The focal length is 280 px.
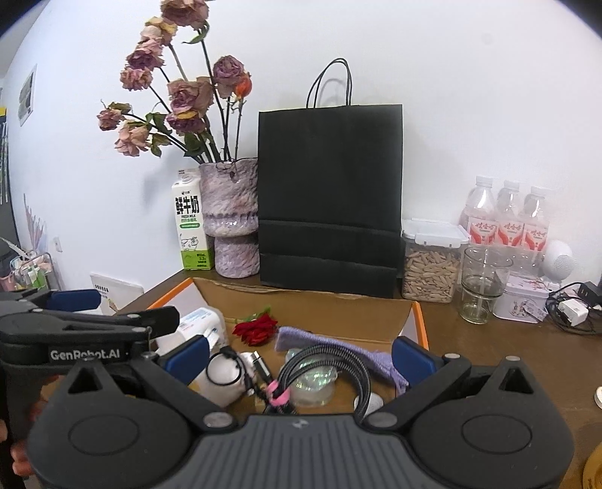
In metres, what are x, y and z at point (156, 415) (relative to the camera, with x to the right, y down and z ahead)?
(-0.034, 0.033, 0.052)

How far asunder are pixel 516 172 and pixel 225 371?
593mm

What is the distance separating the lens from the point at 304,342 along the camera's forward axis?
26.0 cm

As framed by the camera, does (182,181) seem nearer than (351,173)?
No

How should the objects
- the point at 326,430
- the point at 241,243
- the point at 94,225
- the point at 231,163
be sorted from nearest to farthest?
the point at 326,430 < the point at 231,163 < the point at 241,243 < the point at 94,225

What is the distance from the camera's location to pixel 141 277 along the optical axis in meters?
0.887

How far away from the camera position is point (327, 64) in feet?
1.462

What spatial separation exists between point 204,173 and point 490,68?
0.603 meters

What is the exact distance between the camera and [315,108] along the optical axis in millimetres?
408

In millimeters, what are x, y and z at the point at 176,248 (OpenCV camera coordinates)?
(-371, -68, 768)

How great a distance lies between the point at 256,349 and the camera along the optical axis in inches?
14.42

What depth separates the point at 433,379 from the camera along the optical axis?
2.84 inches

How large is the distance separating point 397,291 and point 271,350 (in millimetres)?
260

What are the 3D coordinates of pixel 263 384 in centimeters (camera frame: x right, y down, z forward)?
(-3.6, 10.6, 24.6)

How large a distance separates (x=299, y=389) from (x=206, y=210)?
1.325 feet

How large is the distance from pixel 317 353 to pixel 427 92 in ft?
1.619

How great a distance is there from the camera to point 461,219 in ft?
1.550

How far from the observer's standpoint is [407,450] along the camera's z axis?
4.5 cm

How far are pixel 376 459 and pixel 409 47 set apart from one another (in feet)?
1.983

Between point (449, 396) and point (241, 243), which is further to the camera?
point (241, 243)

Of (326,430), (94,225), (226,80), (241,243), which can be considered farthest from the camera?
(94,225)

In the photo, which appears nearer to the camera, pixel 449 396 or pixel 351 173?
pixel 449 396

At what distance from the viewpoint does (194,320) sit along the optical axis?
0.314 meters
